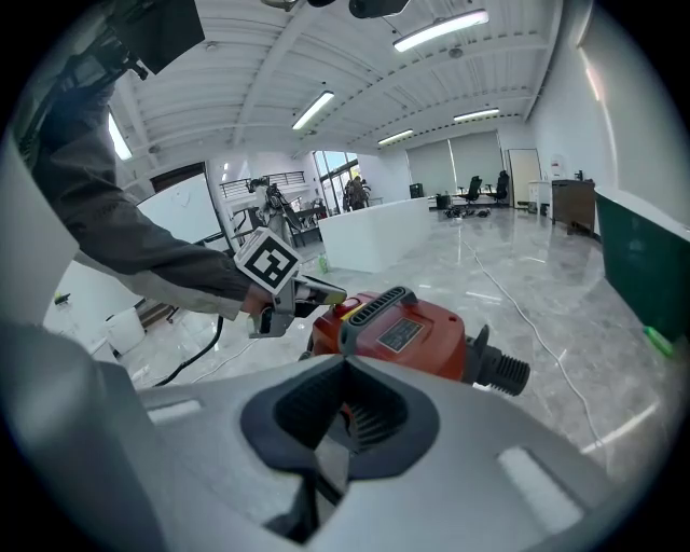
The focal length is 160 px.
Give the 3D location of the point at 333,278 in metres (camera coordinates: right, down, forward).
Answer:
(-0.144, 0.031, 1.620)

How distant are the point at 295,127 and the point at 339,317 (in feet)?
12.762

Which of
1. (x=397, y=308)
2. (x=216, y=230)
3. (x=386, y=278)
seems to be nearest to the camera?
(x=397, y=308)

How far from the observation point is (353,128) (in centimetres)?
365.3

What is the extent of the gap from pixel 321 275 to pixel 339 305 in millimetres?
1502

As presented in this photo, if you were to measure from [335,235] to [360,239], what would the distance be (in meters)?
0.337

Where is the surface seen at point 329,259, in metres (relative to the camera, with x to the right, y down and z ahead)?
(-0.226, -0.197, 1.946)

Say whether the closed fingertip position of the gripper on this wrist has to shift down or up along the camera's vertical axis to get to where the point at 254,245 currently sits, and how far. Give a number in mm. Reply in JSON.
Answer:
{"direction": "up", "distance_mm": 92}

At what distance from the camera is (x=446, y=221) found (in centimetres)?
306.3

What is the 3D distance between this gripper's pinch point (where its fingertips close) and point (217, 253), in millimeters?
199

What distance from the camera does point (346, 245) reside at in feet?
5.284

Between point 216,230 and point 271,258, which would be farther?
point 216,230

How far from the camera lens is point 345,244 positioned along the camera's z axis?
5.294ft

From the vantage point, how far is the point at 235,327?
117.8 cm

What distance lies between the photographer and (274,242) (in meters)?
0.202

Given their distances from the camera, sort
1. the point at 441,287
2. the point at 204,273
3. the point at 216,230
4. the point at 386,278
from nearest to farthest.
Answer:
the point at 204,273, the point at 441,287, the point at 386,278, the point at 216,230

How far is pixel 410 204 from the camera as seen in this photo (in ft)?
5.639

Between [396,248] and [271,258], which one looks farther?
[396,248]

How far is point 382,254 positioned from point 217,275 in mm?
1392

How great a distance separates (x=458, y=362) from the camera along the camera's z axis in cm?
16.6

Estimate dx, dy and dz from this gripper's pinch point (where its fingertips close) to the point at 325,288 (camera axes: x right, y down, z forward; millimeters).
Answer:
(-32, -31, 166)

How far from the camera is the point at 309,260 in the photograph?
2577mm

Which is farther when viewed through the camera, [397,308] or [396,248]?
[396,248]

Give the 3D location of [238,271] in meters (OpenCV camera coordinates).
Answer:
(-0.142, -0.006, 0.189)

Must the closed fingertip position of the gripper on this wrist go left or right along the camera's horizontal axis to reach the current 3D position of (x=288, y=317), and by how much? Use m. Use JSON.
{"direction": "left", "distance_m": 0.087}

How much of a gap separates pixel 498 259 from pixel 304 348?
1.688m

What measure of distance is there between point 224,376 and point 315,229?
4.013 meters
